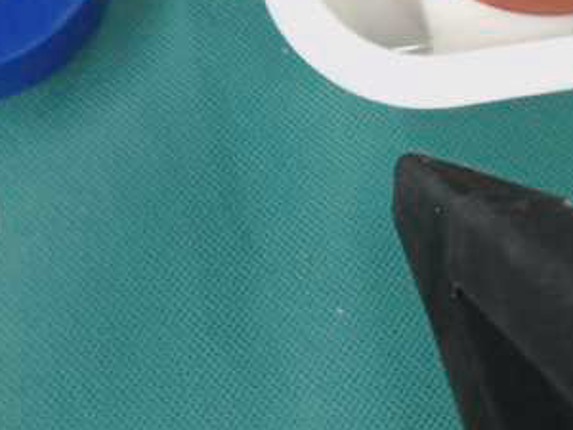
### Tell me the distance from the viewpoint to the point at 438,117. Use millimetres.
281

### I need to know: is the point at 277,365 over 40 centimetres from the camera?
no

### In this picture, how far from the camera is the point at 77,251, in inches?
10.4

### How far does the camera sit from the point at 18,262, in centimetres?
26.4

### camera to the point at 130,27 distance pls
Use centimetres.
28.2

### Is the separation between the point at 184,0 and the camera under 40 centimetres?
yes

